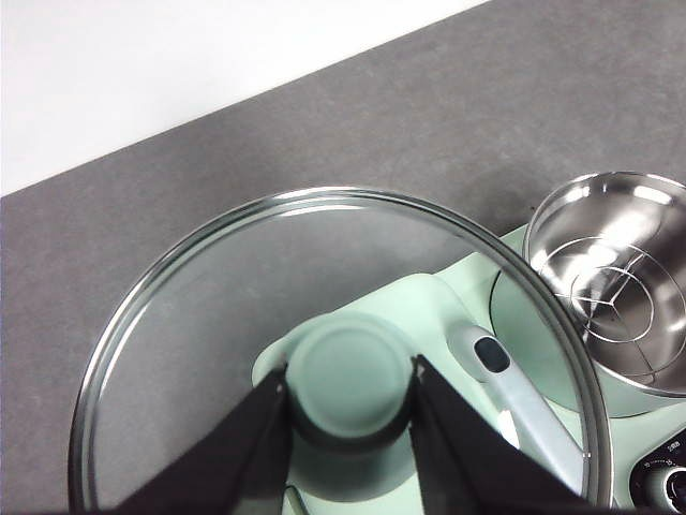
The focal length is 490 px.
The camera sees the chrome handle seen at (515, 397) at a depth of 29.4 centimetres.
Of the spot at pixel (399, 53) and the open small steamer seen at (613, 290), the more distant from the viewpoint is the spot at pixel (399, 53).
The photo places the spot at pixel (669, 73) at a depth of 58.3 centimetres.
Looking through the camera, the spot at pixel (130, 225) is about 49.8 centimetres away.
